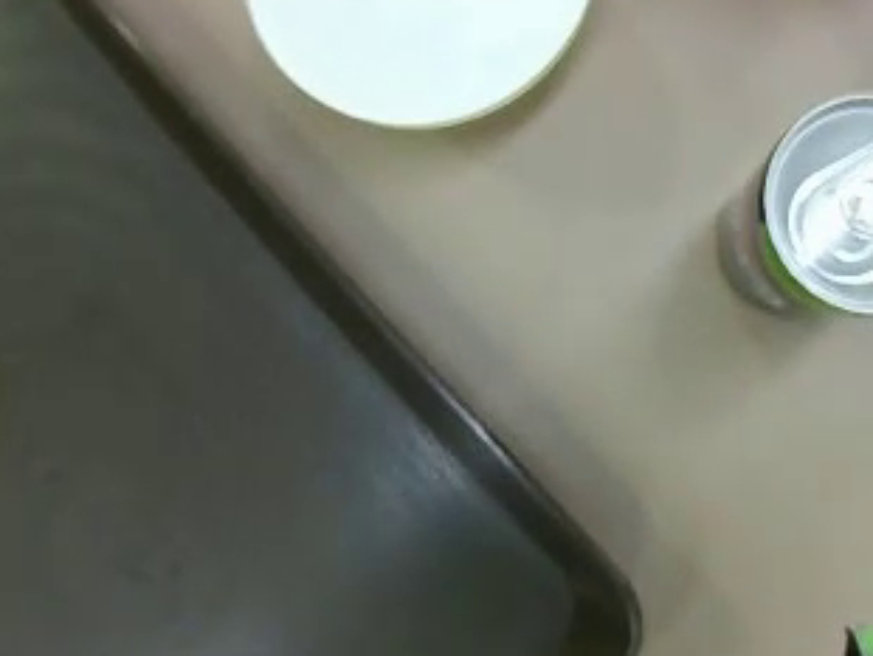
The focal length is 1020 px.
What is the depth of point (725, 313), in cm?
33.9
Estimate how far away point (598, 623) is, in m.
0.328
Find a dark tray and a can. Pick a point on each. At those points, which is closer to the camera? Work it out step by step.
Dark tray: pixel (63, 443), depth ≈ 35.9 cm
Can: pixel (860, 218), depth ≈ 22.3 cm
Compare the depths: 22.3 < 35.9
Closer to the camera: can
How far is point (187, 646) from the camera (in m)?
0.352
